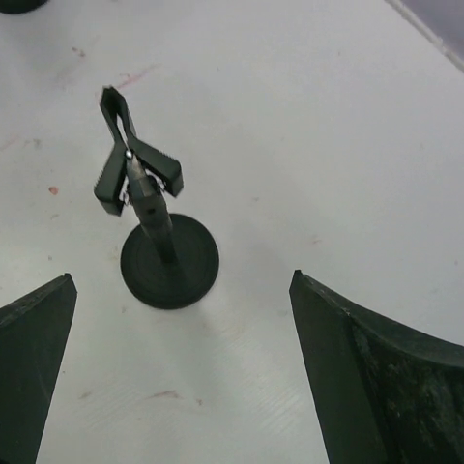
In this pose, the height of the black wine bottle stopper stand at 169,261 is 23 cm.
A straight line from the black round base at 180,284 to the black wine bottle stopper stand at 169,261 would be 3 cm long.
